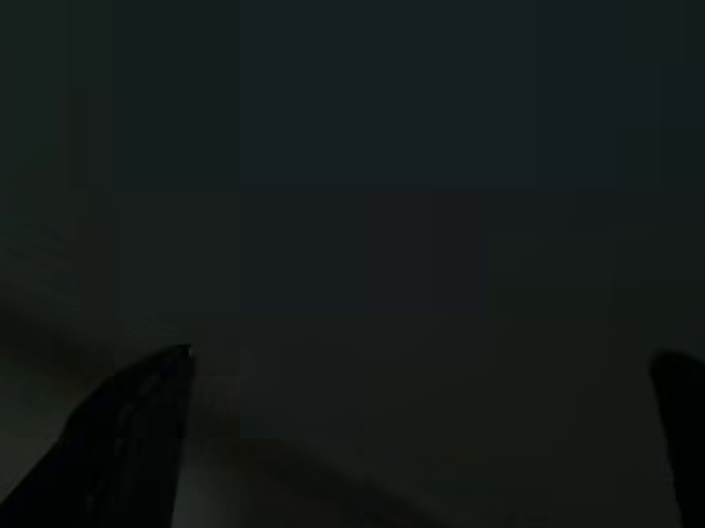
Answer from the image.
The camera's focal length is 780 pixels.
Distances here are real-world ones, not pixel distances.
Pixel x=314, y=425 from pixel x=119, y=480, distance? 79.1 centimetres.
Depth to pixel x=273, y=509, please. 85.3 centimetres.
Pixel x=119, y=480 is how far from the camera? 8.0 centimetres.
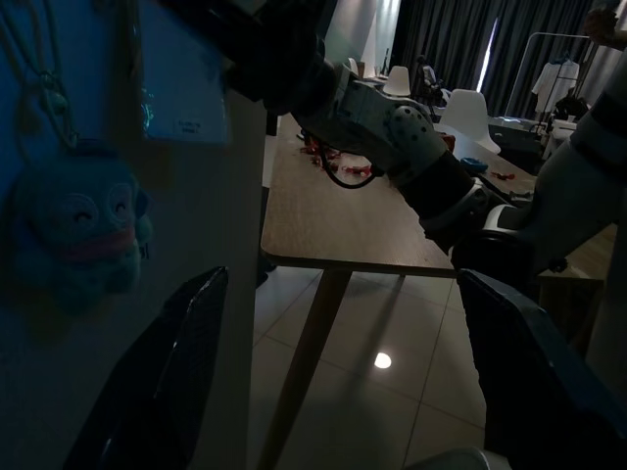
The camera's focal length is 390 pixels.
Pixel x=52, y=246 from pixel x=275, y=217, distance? 41.9 centimetres.
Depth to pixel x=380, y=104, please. 34.1 centimetres.
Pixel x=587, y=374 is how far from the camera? 6.8 centimetres.
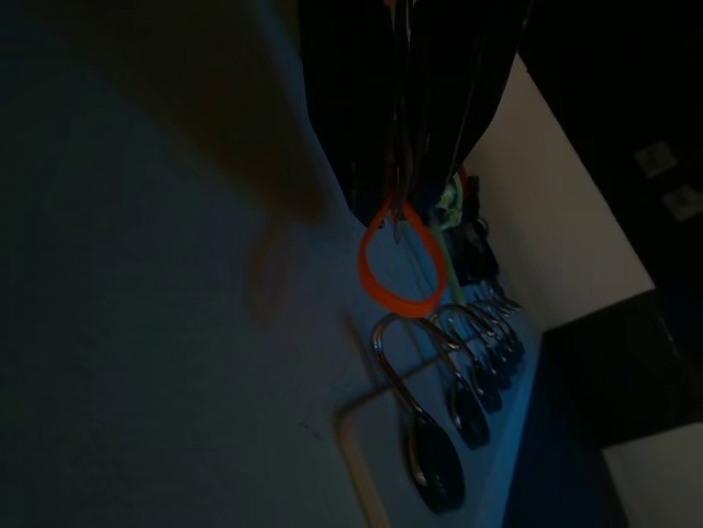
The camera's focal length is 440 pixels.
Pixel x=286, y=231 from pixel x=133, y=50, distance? 4.6 centimetres.
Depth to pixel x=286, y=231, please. 9.9 centimetres.
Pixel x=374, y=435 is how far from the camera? 8.8 centimetres.
